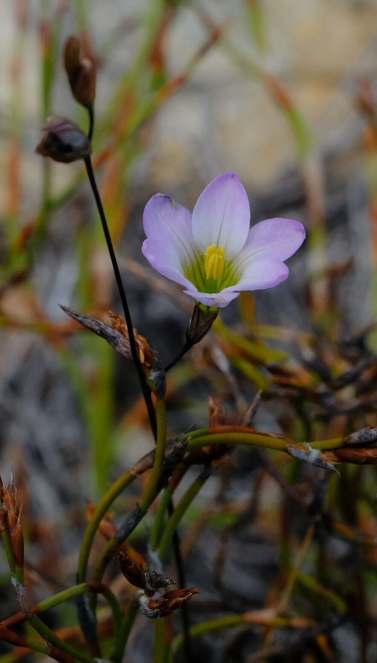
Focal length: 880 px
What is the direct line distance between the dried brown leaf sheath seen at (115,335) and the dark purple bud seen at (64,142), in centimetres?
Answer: I'd say 2.5 centimetres.
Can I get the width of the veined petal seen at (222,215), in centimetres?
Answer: About 0.8 centimetres.
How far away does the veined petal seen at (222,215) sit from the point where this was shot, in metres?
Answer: About 0.121 metres.
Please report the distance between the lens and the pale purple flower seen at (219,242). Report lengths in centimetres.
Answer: It's roughly 12.4 centimetres from the lens.
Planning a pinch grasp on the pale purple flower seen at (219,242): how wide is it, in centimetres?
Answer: Looks like 2.0 centimetres.
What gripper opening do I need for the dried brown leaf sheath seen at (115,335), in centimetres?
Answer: Approximately 0.4 centimetres.
